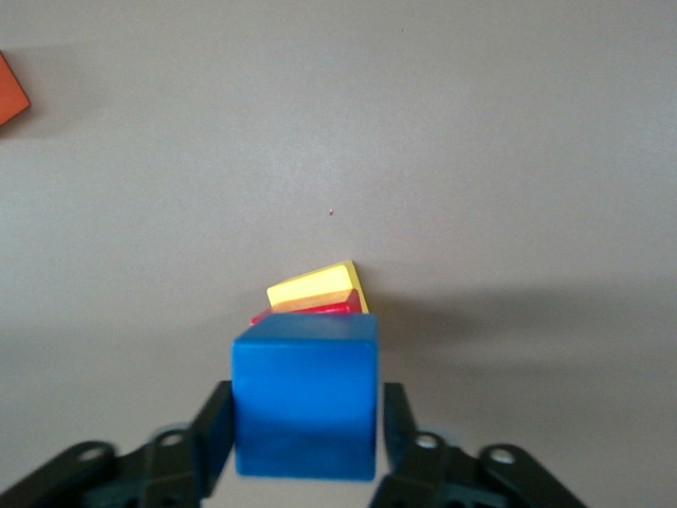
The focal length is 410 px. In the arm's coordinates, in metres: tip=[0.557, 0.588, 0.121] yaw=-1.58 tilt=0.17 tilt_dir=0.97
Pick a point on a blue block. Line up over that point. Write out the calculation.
Blue block: pixel (305, 397)
Where the gripper would land: (314, 404)
Offset right in the image ≈ 0.002 m
Offset up in the image ≈ 0.011 m
Image right, in the arm's axes = (cos(yaw), sin(yaw)) = (cos(-1.58), sin(-1.58)) = (-0.009, -1.000)
Image up, in the arm's axes = (-sin(yaw), cos(yaw)) = (1.000, -0.009)
Move = offset right · image right + offset up · image up = 0.002 · (-0.009, -1.000) + 0.011 · (1.000, -0.009) = (0.011, -0.002) m
Target = tip + move = (0.557, 0.588) + (0.011, -0.002) = (0.568, 0.586) m
Length of the move = √(0.011² + (-0.002)²) = 0.011 m
Lined up before the move (within 0.02 m)? 0.011 < 0.02, so yes
